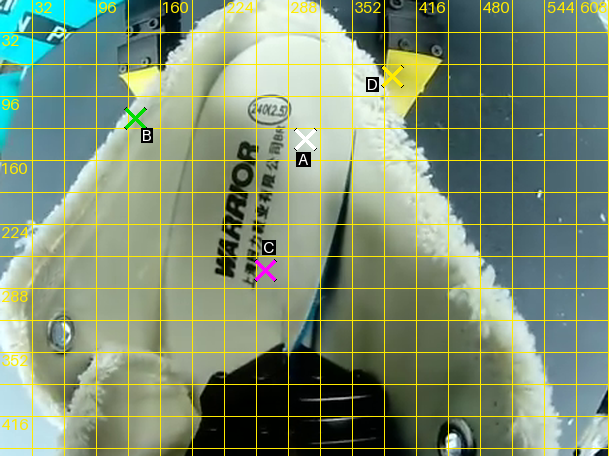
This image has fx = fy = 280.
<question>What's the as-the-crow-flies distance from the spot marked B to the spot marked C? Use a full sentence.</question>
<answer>From the spot marked B to the spot marked C it is 65 mm.</answer>
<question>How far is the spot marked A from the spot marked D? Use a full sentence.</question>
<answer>The distance separating the spot marked A and the spot marked D is roughly 38 mm.</answer>
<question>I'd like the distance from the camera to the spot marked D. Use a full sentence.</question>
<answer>The z-distance from the camera to the spot marked D is 83 mm.</answer>
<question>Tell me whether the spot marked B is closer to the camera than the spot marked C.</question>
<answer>Yes.</answer>
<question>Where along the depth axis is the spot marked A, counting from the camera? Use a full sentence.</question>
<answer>The spot marked A sits 93 mm from the camera.</answer>
